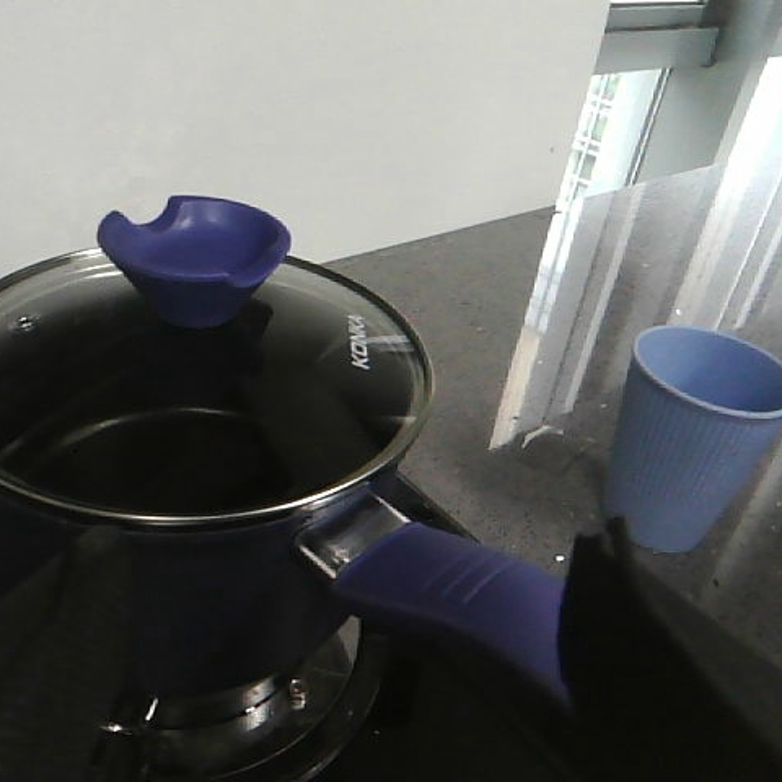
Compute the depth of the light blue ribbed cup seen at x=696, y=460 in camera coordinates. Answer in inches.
15.4 inches
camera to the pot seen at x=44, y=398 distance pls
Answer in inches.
9.9 inches
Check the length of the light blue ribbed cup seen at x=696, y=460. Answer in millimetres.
120 millimetres
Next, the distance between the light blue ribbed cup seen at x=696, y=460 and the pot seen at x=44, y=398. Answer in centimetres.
30.0 centimetres
